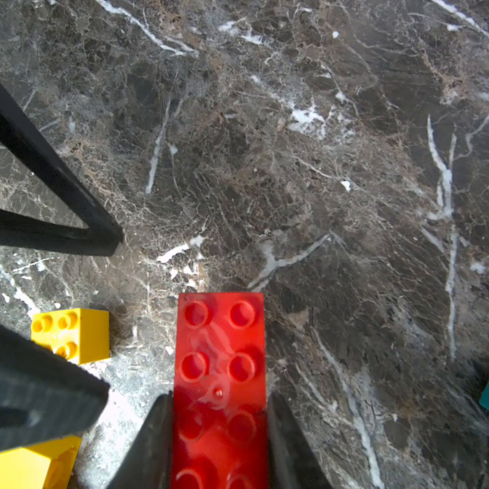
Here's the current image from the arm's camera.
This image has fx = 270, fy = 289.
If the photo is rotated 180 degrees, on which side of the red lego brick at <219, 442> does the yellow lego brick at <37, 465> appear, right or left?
right
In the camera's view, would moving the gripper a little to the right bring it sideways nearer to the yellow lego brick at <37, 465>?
no
